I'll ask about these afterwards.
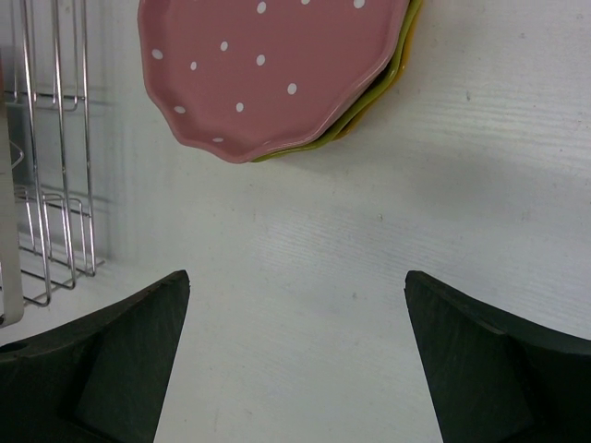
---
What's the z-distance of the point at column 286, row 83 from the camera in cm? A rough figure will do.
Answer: 21
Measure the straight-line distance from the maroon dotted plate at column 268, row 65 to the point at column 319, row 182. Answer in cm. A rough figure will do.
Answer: 9
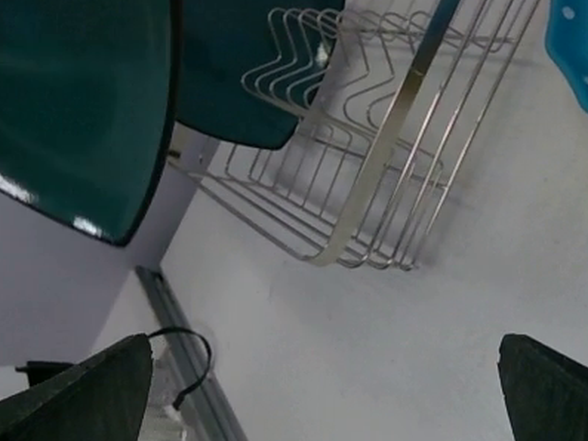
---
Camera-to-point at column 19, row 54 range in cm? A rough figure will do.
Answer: 30
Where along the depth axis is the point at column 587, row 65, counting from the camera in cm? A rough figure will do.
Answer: 29
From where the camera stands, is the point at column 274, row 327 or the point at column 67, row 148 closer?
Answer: point at column 67, row 148
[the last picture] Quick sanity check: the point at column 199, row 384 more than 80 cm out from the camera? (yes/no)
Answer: no
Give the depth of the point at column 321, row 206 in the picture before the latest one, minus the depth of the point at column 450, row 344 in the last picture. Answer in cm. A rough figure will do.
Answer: -11
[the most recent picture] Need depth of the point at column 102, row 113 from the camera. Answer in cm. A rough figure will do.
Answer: 29
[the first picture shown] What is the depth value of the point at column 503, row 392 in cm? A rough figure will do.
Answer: 8
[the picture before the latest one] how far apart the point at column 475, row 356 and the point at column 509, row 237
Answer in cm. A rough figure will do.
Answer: 16
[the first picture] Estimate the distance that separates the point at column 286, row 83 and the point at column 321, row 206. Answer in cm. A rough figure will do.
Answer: 10
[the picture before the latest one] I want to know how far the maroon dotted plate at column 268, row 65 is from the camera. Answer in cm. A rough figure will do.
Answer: 21
